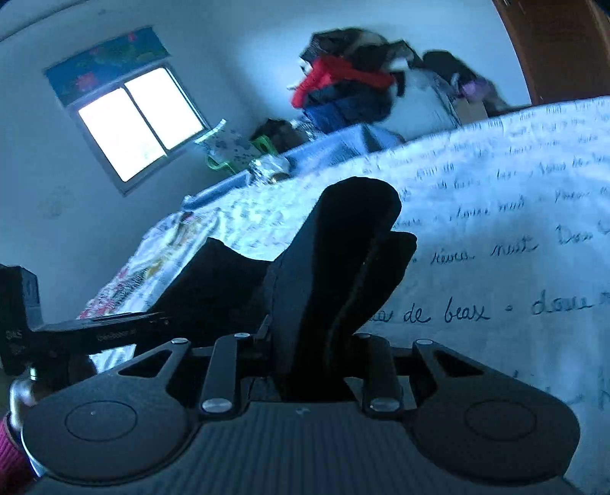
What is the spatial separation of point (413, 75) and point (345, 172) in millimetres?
1477

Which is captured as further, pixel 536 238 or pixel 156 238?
pixel 156 238

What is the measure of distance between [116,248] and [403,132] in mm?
2229

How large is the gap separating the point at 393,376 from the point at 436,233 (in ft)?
0.793

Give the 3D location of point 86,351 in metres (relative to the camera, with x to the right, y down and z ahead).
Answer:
(-0.156, 0.069, 0.150)

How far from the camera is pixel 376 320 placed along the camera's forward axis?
9.21 inches

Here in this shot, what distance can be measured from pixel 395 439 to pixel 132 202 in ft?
8.135

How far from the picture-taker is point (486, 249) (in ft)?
0.710

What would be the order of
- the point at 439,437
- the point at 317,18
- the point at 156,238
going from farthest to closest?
the point at 317,18
the point at 156,238
the point at 439,437

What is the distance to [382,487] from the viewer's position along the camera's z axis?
33 mm

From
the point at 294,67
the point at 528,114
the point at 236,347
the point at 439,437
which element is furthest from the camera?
the point at 294,67

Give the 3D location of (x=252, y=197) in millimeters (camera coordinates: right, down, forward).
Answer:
(-156, -173, 834)

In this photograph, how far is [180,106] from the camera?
92.11 inches

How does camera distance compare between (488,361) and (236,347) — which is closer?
(236,347)

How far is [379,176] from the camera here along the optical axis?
0.467 m

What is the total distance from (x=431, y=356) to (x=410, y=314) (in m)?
0.150

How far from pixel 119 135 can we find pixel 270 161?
1.866 meters

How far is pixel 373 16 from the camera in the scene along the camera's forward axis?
156.2cm

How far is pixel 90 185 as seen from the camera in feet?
5.791

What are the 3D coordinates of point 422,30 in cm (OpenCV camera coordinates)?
(87.3, -165.8, 147.1)

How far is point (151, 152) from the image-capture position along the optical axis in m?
2.169

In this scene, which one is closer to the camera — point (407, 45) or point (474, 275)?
point (474, 275)

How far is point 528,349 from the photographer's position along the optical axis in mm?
131
